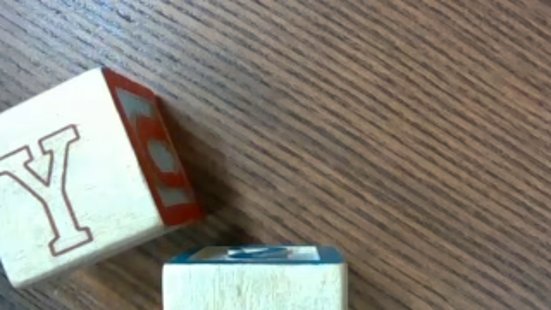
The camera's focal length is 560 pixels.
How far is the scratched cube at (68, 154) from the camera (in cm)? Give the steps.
True size ≈ 2.9 cm
Opposite edges: (45, 94), (108, 254)
Size in the image = √((108 - 45)² + (254 - 94)²) = 172 px
Distance = focal length × true size / size in the image = 560 × 2.9 / 172 = 9.4 cm
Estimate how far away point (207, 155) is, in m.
0.121
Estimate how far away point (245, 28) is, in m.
0.118
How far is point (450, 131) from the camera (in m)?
0.114
